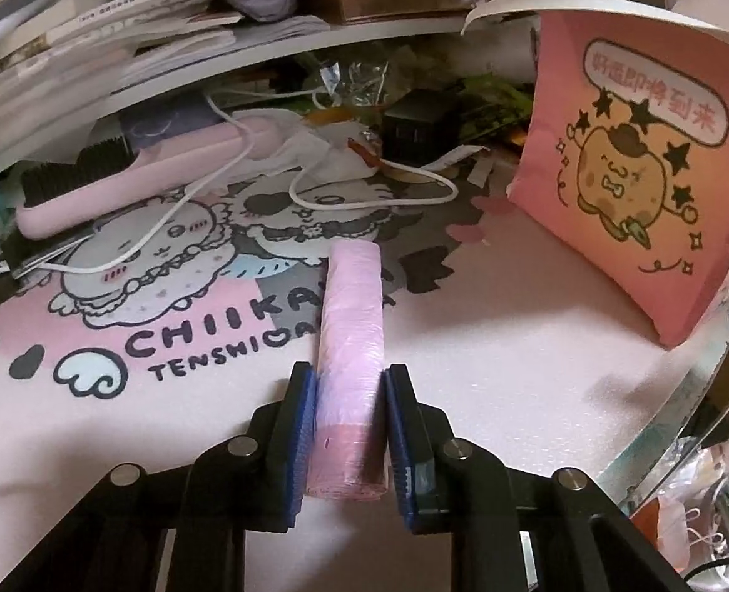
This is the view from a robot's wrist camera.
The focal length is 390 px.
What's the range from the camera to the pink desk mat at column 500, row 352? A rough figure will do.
The camera is 146 mm from the pink desk mat at column 500, row 352.
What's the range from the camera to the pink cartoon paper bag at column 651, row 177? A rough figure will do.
The camera is 130 mm from the pink cartoon paper bag at column 651, row 177.
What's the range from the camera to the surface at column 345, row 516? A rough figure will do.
The camera is 101 mm from the surface at column 345, row 516.
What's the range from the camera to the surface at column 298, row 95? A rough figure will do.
The camera is 313 mm from the surface at column 298, row 95.
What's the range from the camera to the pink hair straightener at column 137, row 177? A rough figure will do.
The camera is 199 mm from the pink hair straightener at column 137, row 177.
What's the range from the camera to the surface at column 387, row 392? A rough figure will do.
The camera is 114 mm from the surface at column 387, row 392.
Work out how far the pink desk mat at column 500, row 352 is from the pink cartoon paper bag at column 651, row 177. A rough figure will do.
It comes to 106 mm.
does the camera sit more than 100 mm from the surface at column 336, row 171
Yes
